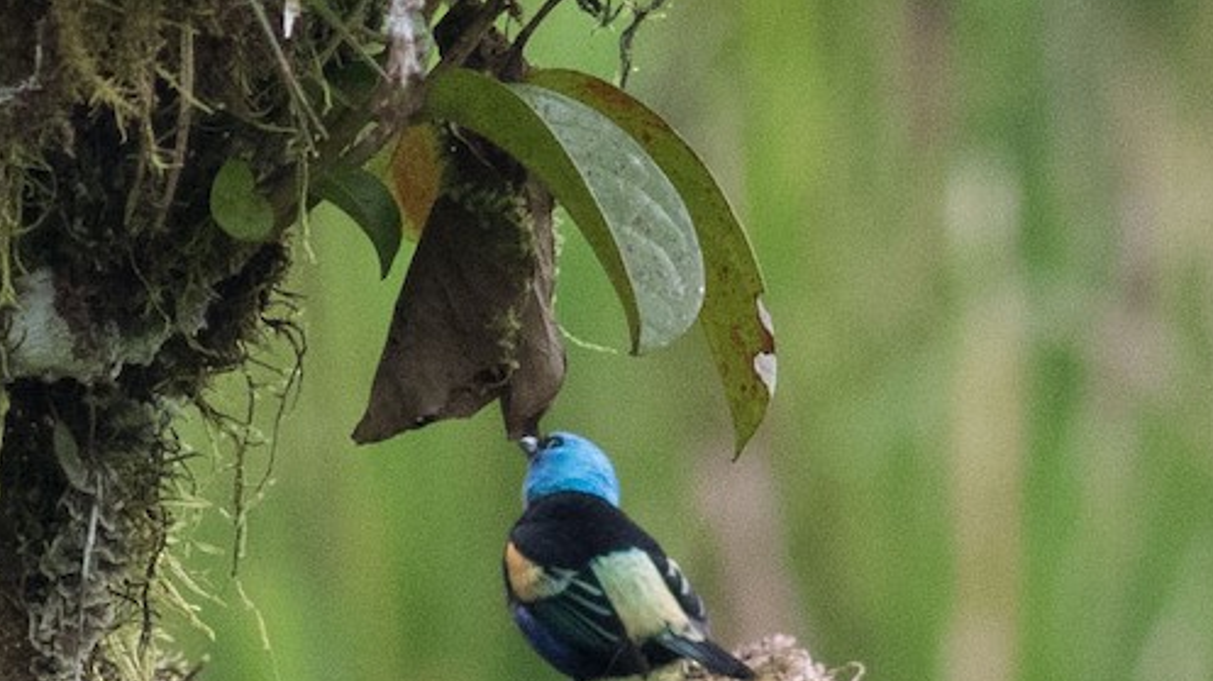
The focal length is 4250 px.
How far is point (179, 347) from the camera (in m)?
1.615
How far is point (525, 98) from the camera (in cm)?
155.8
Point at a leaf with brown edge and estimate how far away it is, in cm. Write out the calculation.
Position in the image: (713, 240)
Edge pixels: (586, 72), (772, 396)
Apparent span = √((772 - 586)² + (396 - 72)²) = 374 px
Physical span ≈ 14.4 cm
Distance = focal length · physical span / apparent span = 4250 · 14.4 / 374 = 163.6 cm
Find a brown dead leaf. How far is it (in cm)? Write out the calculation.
Position in the image: (472, 306)
Edge pixels: (442, 418), (508, 159)
Apparent span = √((508 - 442)² + (418 - 159)²) = 267 px
Physical span ≈ 10.4 cm
Distance = focal length · physical span / apparent span = 4250 · 10.4 / 267 = 165.5 cm
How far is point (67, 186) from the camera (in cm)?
156.5
